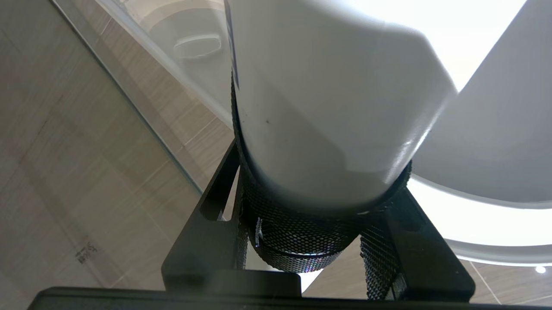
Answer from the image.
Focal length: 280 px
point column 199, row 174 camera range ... 61.9 cm
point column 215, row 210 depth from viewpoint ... 8.3 cm
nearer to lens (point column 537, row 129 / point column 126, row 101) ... point column 537, row 129
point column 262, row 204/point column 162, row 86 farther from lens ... point column 162, row 86
